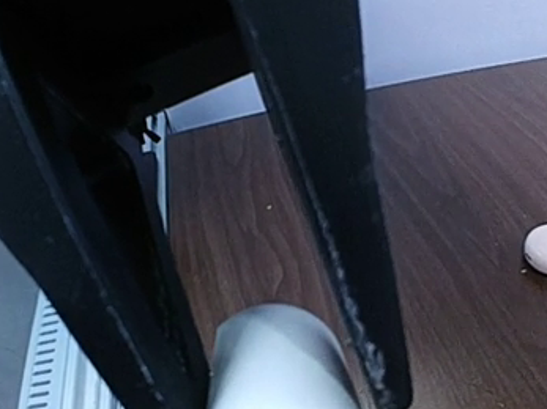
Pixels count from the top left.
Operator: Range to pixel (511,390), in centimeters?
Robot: Approximately 32 cm.
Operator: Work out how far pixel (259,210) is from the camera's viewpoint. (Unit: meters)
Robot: It's roughly 0.52 m from the lens.
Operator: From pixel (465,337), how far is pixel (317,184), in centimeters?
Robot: About 35 cm, straight-line.
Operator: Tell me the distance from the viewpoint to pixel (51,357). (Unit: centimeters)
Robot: About 40 cm from the camera.
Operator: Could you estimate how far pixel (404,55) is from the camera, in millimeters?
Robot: It's about 728 mm away.
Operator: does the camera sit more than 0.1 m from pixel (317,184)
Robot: no
